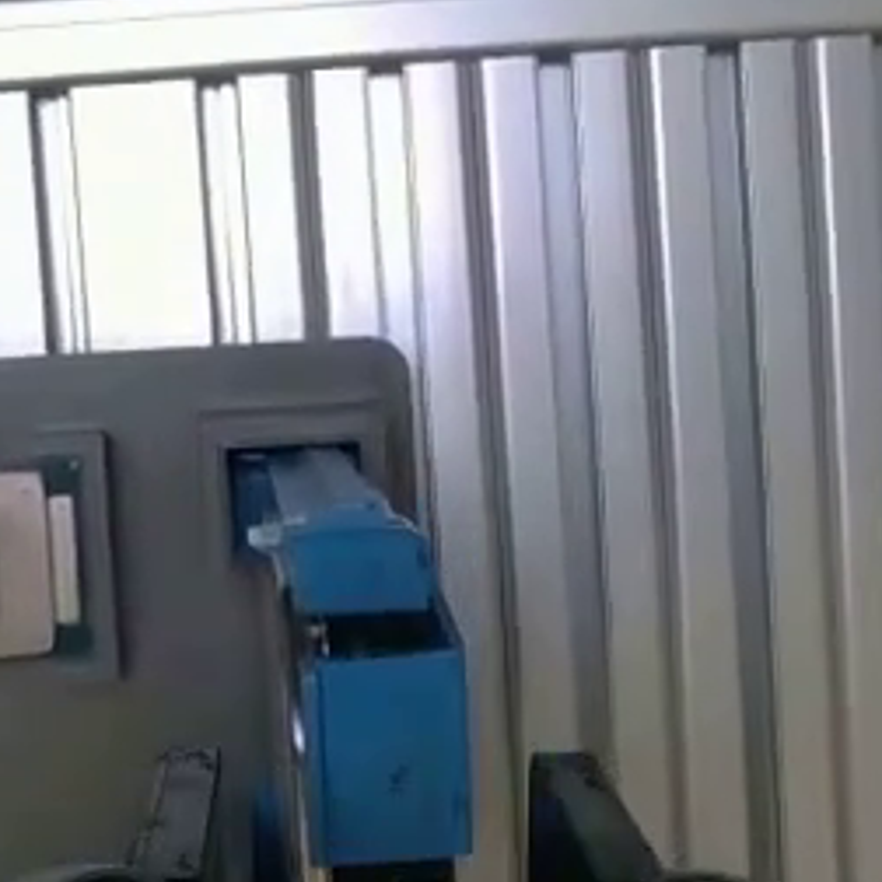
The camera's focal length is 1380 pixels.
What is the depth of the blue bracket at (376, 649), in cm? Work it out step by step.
Real size ~ 1.9 cm
Opposite edges: (301, 667), (452, 633)
Size in pixels = sqrt((452 - 301)**2 + (667 - 633)**2) = 155 px
Distance = focal length * real size / size in pixels = 1380 * 1.9 / 155 = 16.9 cm
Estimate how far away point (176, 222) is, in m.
0.33
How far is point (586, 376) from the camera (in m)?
0.33
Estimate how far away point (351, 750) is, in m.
0.17
